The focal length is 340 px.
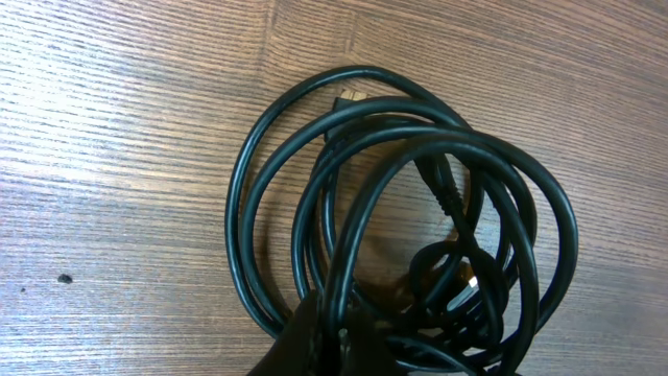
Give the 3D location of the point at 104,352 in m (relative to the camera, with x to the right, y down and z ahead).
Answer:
(-0.098, 0.070, 0.143)

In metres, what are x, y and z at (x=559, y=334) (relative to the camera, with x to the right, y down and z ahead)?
(0.141, 0.092, 0.210)

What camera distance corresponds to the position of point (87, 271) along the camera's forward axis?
0.138 metres

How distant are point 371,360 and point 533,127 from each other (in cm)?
17.7

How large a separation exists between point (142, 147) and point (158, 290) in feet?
0.202

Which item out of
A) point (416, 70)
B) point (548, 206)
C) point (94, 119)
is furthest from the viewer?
point (548, 206)

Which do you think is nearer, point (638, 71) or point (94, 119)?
point (94, 119)

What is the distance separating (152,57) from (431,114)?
117 mm

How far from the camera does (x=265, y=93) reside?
0.148 metres

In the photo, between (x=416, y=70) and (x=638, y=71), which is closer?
(x=416, y=70)

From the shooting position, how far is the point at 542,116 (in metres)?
0.187

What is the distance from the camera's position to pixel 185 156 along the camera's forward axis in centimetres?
14.3

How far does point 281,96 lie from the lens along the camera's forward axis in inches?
5.78

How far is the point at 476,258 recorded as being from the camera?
5.73 inches

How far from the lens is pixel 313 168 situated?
0.151 meters

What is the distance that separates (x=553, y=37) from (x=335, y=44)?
0.125m

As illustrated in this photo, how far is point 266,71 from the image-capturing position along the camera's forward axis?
0.147 m
